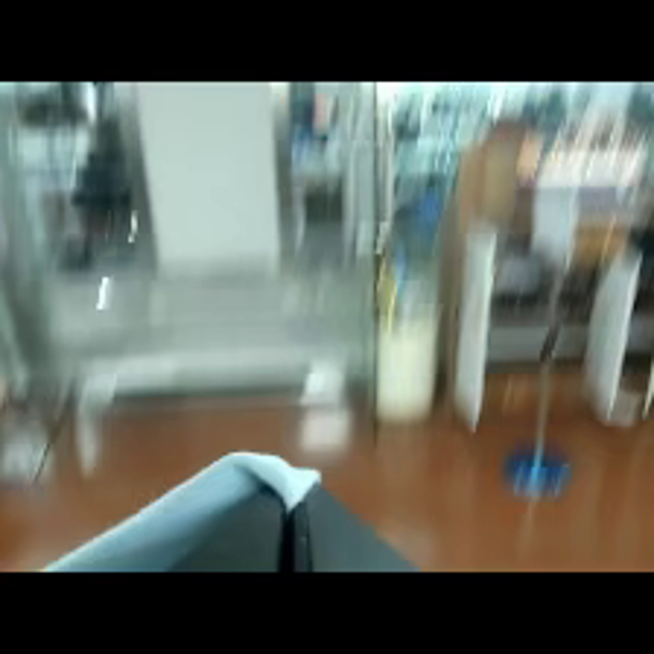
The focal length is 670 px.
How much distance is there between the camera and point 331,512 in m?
0.16

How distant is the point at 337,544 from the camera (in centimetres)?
14.2
